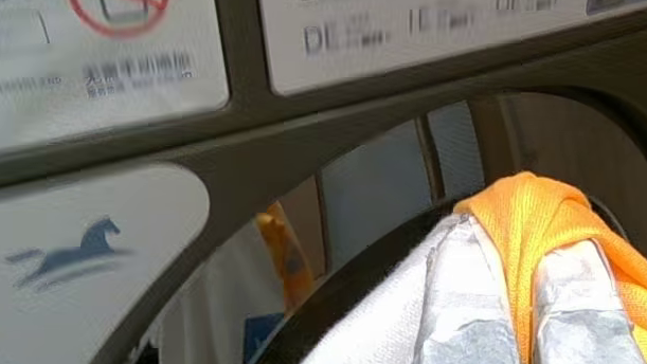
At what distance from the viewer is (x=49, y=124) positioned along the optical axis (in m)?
0.280

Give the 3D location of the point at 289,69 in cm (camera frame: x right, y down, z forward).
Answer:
(-1.3, -4.8, 31.1)

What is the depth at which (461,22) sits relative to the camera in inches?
13.57

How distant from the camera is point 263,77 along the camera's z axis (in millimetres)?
307

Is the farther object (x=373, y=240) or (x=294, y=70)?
(x=373, y=240)

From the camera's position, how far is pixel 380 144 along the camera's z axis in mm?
353

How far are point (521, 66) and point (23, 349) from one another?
281 mm

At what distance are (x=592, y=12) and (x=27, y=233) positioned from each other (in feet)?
1.021

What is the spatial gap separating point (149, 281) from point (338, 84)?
0.405ft

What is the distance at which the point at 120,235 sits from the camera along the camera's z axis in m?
0.307

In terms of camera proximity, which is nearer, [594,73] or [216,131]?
[216,131]

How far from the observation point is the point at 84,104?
0.281 metres

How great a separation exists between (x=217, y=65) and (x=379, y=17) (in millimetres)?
78

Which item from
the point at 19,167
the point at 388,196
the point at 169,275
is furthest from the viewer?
the point at 388,196

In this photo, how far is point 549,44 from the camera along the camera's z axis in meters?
0.381

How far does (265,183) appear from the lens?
327 millimetres

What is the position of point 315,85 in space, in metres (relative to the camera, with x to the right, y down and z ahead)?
(-0.002, -0.043, 0.319)

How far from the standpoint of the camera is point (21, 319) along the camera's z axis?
1.000 feet

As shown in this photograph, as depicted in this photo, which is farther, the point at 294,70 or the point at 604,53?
the point at 604,53

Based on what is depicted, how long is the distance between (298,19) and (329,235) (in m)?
0.114

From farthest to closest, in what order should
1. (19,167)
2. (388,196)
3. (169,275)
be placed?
(388,196)
(169,275)
(19,167)

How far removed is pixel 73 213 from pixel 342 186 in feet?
0.406

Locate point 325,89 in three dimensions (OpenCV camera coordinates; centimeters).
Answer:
(0.2, -4.2, 32.3)
